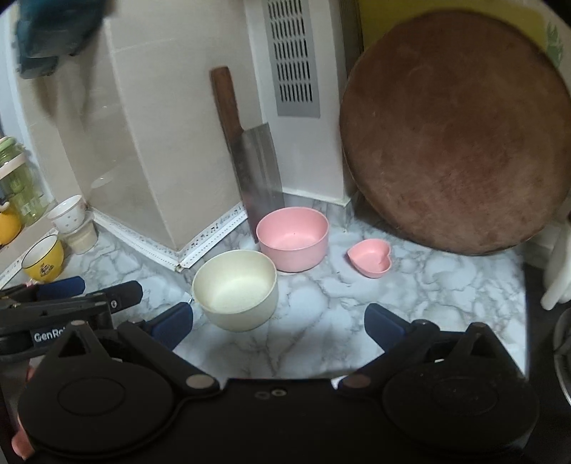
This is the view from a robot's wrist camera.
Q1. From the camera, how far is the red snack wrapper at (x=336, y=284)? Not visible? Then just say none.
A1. none

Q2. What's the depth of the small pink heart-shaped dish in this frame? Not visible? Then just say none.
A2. around 407 mm

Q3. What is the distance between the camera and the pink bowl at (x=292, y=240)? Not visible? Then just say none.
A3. around 462 mm

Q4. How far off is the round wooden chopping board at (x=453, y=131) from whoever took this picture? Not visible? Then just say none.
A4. around 273 mm

